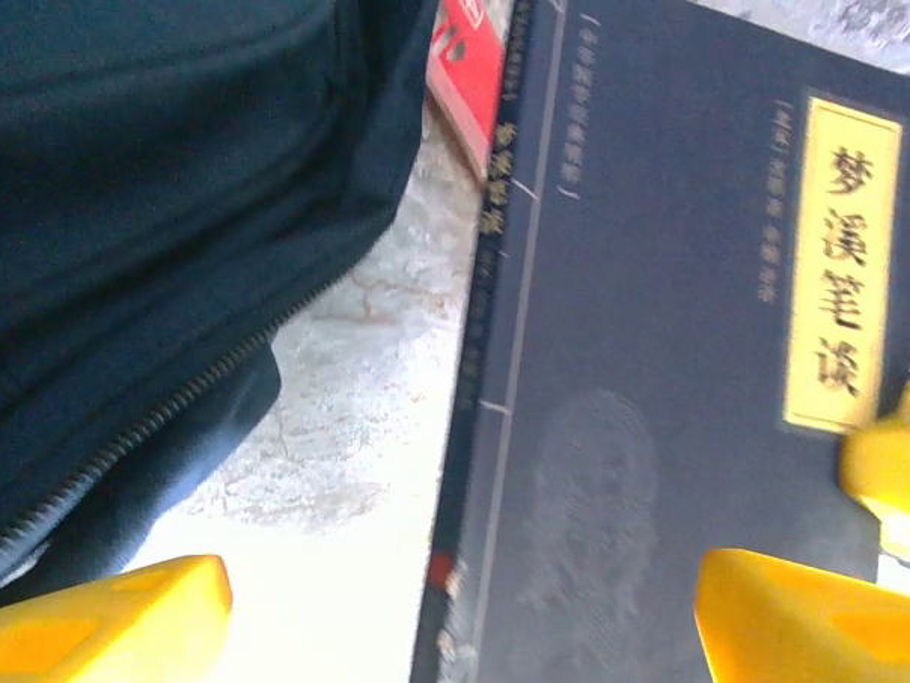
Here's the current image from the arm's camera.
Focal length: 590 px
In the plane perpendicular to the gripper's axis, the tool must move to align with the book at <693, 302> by 2.3 inches to the right and 0.9 inches up.
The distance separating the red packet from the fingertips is 11.0 inches.
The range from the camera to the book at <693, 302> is 5.8 inches.
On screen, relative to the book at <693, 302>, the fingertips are lower.
